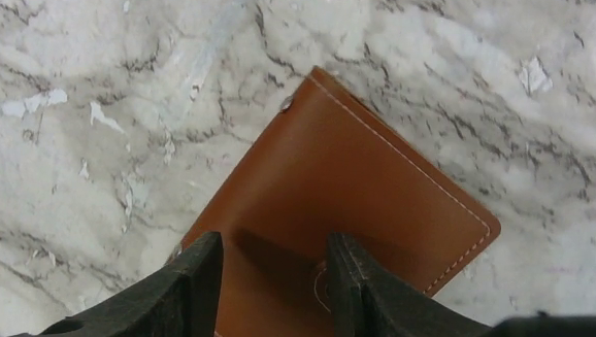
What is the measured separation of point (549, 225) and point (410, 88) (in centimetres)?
6.5

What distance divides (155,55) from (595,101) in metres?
0.15

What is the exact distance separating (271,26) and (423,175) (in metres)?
0.07

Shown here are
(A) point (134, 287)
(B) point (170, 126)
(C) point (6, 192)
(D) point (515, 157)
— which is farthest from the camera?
(C) point (6, 192)

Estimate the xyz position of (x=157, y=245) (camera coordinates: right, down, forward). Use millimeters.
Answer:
(-60, 33, 189)

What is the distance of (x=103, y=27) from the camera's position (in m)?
0.17

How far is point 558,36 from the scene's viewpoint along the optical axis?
134 millimetres

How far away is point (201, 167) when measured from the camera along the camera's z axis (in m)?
0.17

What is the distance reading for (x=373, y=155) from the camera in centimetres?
14.6

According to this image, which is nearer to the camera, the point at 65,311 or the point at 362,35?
the point at 362,35

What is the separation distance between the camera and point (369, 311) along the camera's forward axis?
0.09 meters

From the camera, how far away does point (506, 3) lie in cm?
13.6

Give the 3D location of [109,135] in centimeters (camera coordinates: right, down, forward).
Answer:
(-7.7, -1.3, 18.2)

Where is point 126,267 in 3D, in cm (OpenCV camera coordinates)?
(-7.6, 4.4, 19.6)

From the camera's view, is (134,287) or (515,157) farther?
(515,157)

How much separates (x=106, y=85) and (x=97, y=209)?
0.05 m

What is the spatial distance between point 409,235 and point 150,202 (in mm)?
105

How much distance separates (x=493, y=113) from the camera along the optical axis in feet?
0.47

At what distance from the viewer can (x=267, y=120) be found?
0.535 feet

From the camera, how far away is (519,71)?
0.456 ft

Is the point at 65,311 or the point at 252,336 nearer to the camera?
the point at 252,336

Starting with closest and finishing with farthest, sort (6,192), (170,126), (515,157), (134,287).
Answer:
1. (134,287)
2. (515,157)
3. (170,126)
4. (6,192)

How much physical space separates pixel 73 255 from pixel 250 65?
12.2 centimetres
